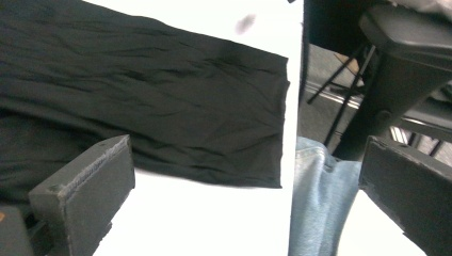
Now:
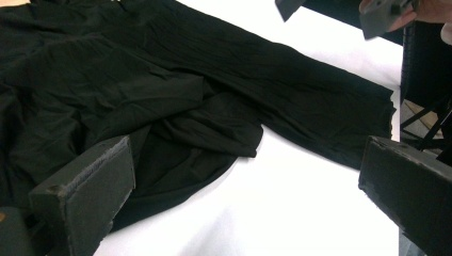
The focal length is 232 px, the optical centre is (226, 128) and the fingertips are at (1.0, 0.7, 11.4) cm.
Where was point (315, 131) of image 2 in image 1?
[172, 144]
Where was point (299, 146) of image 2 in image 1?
[149, 173]
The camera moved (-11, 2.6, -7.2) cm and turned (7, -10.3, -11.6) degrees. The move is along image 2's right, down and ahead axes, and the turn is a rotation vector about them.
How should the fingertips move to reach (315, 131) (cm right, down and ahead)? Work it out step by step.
Match in image 1: (172, 144)
Lens distortion: small
With the camera's turn undone = (172, 144) rotated by (-7, 10.3, 11.6) degrees = (209, 165)
Disparity in x = 209 - 315 = -106 px
Pixels from centre = 209 - 226 = -17 px
Depth = (focal length * move right - pixels from centre * move ahead) / disparity = (232 * (-11) - (-17) * (-7.2)) / (-106) = (-2552 - 122.4) / (-106) = -2674.4 / (-106) = 25.2 cm
Right of the camera = (x - centre x) * depth / focal length = (315 - 226) * 25.2 / 232 = 9.7 cm
Down from the camera = (y - centre y) * depth / focal length = (131 - 128) * 25.2 / 232 = 0.3 cm
From the fingertips = (right, down, depth) - fingertips = (9.7, 0.3, 25.2) - (1.0, 0.7, 11.4) = (8.7, -0.4, 13.8) cm
Is that point where the fingertips would close? no
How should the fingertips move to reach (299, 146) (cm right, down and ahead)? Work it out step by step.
Match in image 1: (149, 173)
Lens distortion: small
With the camera's turn undone = (149, 173) rotated by (-7, 10.3, 11.6) degrees = (181, 188)
Disparity in x = 181 - 299 = -118 px
Pixels from centre = 181 - 226 = -45 px
Depth = (focal length * move right - pixels from centre * move ahead) / disparity = (232 * (-11) - (-45) * (-7.2)) / (-118) = (-2552 - 324) / (-118) = -2876 / (-118) = 24.4 cm
Right of the camera = (x - centre x) * depth / focal length = (299 - 226) * 24.4 / 232 = 7.7 cm
Down from the camera = (y - centre y) * depth / focal length = (146 - 128) * 24.4 / 232 = 1.9 cm
From the fingertips = (right, down, depth) - fingertips = (7.7, 1.9, 24.4) - (1.0, 0.7, 11.4) = (6.7, 1.2, 13.0) cm
Is that point where the fingertips would close? no
